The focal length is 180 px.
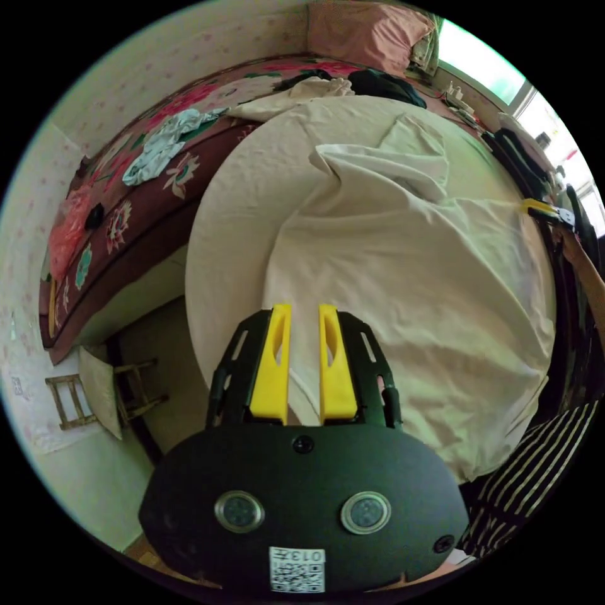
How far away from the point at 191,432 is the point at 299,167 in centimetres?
134.8

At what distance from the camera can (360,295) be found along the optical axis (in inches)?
6.98

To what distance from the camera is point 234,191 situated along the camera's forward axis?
0.202 metres

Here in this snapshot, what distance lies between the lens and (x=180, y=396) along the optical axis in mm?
835

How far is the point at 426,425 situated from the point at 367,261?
0.214 metres

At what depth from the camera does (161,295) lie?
60.6 centimetres

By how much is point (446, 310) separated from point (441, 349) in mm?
47

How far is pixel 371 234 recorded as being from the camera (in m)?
0.182

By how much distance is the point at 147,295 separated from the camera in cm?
54.5

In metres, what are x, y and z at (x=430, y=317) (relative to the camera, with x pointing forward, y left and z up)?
(0.172, -0.144, -0.013)

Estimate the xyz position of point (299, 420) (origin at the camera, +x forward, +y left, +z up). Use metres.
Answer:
(0.167, 0.006, -0.123)

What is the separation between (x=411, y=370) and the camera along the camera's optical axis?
6.57 inches

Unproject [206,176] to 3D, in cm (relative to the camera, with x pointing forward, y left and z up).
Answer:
(26.5, 19.7, 25.8)

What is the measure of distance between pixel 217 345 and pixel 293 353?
9.0 cm

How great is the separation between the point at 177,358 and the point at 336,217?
112.1cm

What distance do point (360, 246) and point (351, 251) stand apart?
0.46 inches

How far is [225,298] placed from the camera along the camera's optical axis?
18.7 cm

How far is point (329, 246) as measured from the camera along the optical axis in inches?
7.14
